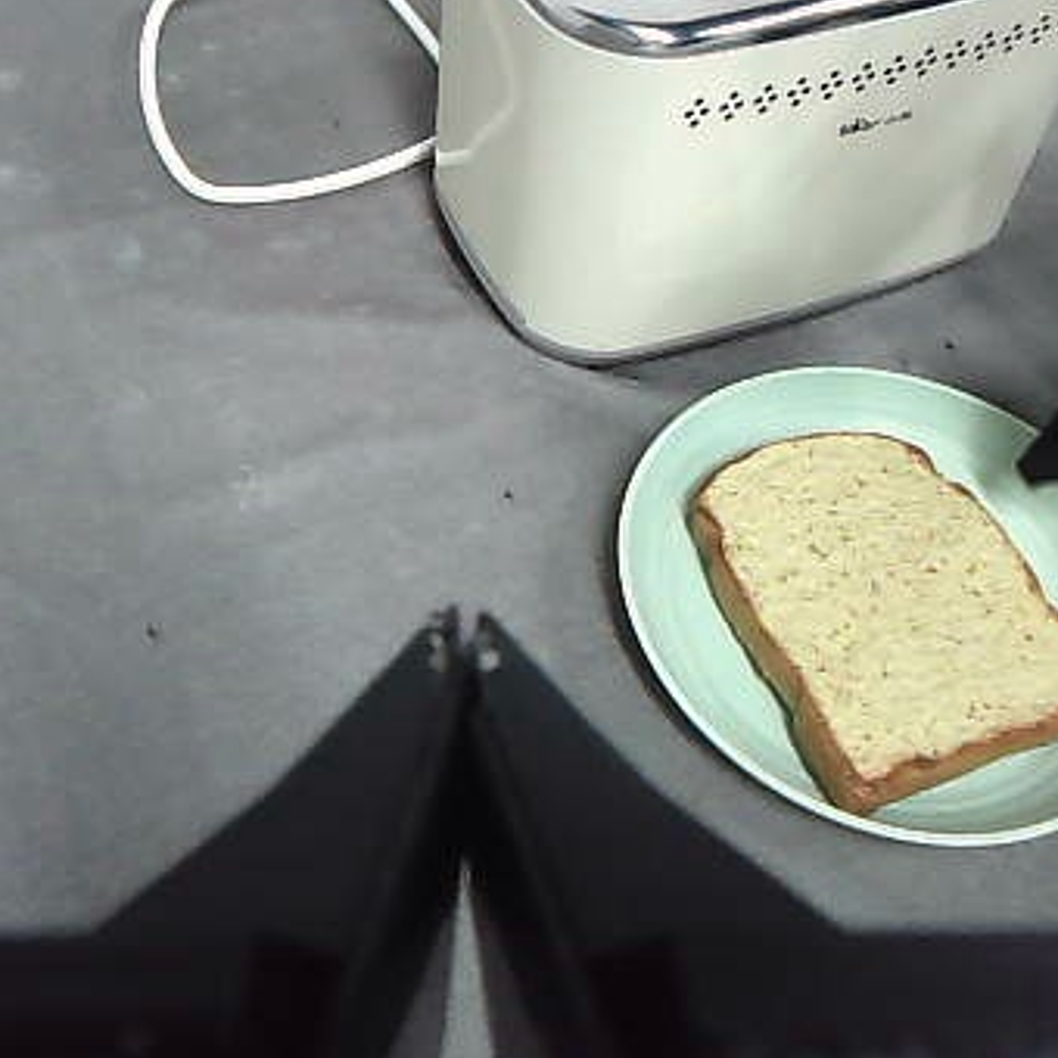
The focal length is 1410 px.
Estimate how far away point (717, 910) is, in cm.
8.0
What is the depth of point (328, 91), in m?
0.720
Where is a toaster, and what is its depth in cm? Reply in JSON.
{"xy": [732, 110], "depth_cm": 49.5}
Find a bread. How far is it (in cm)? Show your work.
Pixel: (885, 605)
Edge pixels: (811, 435), (992, 758)
Size in pixels = sqrt((992 - 811)^2 + (758 - 435)^2) = 370 px
Actual size: about 14.1 cm
Depth = focal length * actual size / size in pixels = 1410 * 14.1 / 370 = 53.7 cm
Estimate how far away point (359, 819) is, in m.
0.091
